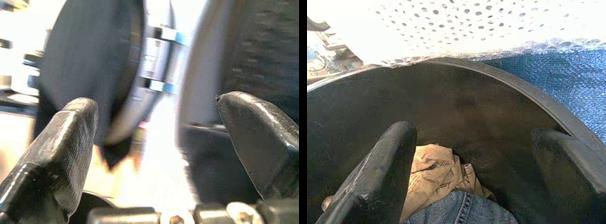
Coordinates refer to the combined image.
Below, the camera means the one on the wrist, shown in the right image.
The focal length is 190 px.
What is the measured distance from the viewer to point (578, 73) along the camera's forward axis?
16.0cm

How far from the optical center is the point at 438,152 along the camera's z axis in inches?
9.99

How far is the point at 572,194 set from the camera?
0.224 feet

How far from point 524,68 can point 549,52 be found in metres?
0.02

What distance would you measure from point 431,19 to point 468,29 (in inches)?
1.07

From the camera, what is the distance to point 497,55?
0.15m

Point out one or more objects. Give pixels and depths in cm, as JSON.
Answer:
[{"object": "tan cloth", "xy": [435, 170], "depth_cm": 23.8}]

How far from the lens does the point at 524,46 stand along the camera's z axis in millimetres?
143

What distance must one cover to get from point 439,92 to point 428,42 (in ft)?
0.18

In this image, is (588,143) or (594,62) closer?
(588,143)

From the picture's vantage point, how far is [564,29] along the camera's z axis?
0.13 m

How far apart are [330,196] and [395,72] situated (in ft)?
0.62

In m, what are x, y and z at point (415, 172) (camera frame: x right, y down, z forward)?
(-0.053, 0.076, 0.235)

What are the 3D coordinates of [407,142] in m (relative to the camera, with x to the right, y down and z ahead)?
(-0.022, 0.013, 0.083)

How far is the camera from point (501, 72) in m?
0.14

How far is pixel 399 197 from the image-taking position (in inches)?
2.76

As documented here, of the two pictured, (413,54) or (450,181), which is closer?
(413,54)

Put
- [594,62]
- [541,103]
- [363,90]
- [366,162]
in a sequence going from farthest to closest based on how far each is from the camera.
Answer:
[363,90], [594,62], [541,103], [366,162]
